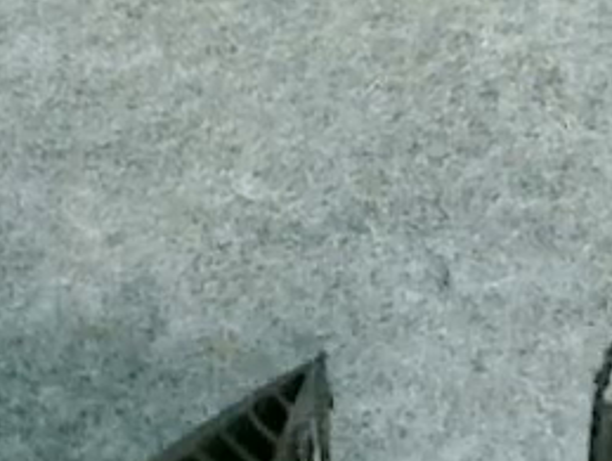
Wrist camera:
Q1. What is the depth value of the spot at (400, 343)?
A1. Looks like 19.5 cm.

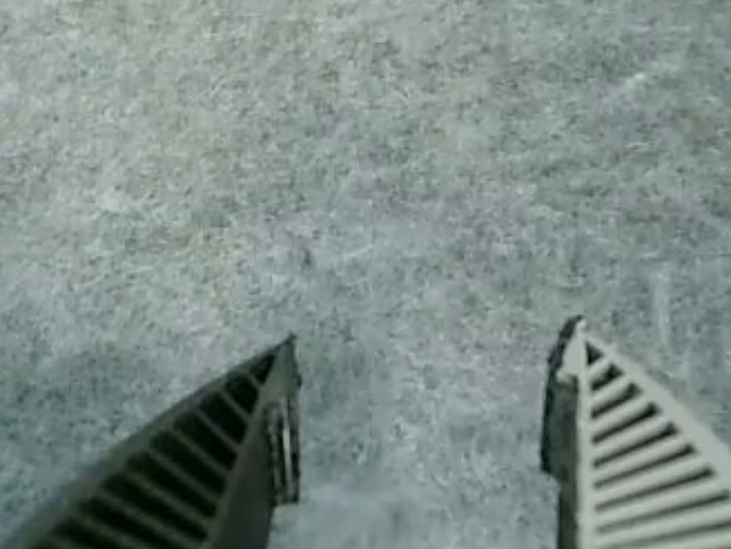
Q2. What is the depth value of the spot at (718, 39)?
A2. Looks like 20.6 cm.

